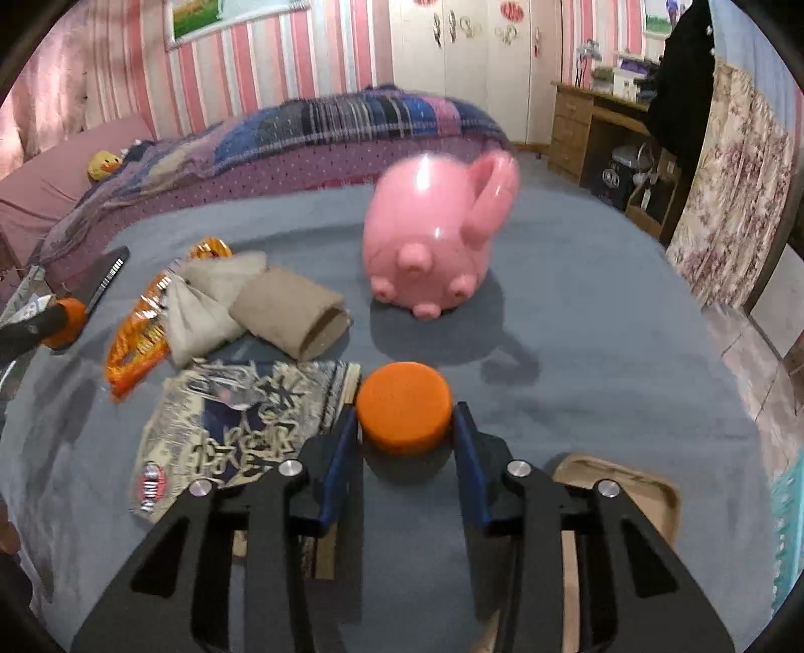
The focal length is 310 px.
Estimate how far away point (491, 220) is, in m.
0.129
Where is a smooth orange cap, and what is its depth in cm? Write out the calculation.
Position in the image: (403, 404)
Edge pixels: (356, 408), (451, 408)
Apparent size = 451 - 356 = 95 px
Physical size: about 3.8 cm
Depth = focal length * physical size / apparent size = 310 * 3.8 / 95 = 12.4 cm
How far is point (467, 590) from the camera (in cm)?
8.1
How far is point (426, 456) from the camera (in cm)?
12.1
